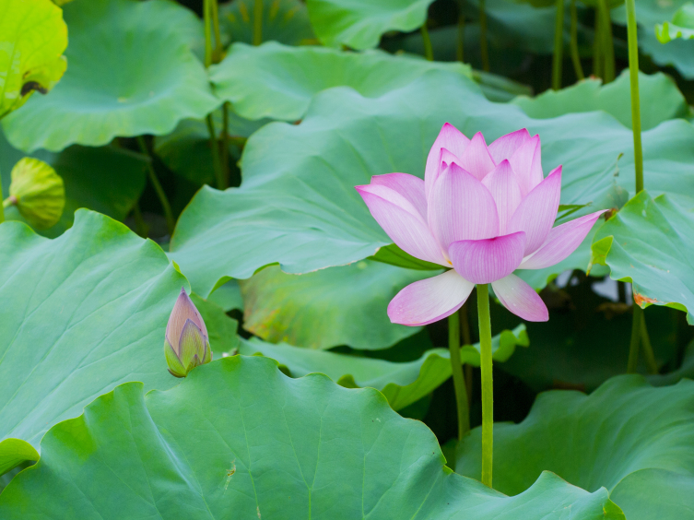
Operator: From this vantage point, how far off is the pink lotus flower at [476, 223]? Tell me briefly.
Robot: The pink lotus flower at [476, 223] lies at roughly 0.786 meters from the camera.
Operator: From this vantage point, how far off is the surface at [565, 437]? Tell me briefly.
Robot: The surface at [565, 437] lies at roughly 1.171 meters from the camera.
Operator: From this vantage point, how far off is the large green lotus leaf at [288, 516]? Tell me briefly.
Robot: The large green lotus leaf at [288, 516] lies at roughly 0.807 meters from the camera.
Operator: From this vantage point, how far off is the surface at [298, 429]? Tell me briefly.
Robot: The surface at [298, 429] lies at roughly 0.845 meters from the camera.
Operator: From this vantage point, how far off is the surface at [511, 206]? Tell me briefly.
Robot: The surface at [511, 206] lies at roughly 0.801 meters from the camera.
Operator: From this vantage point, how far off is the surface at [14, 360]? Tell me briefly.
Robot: The surface at [14, 360] lies at roughly 0.972 meters from the camera.
